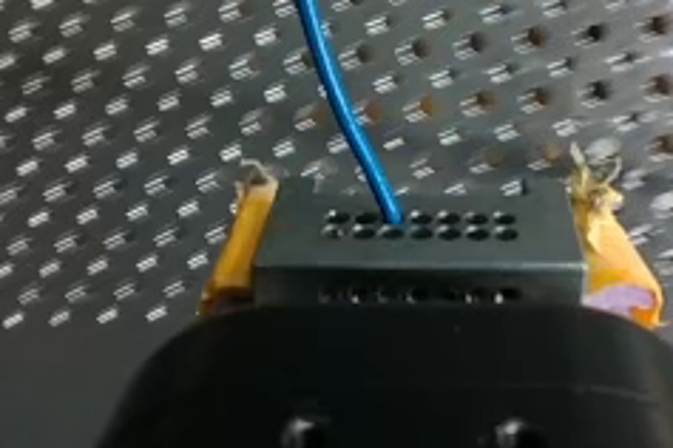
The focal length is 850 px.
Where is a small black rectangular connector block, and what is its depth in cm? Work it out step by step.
Position in the image: (484, 248)
Edge pixels: (262, 242), (577, 242)
Size in pixels = 577 - 262 = 315 px
Actual size ≈ 4.1 cm
Distance = focal length * actual size / size in pixels = 850 * 4.1 / 315 = 11.1 cm
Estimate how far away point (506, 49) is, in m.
0.30
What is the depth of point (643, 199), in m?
0.31
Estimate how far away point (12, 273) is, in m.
0.36
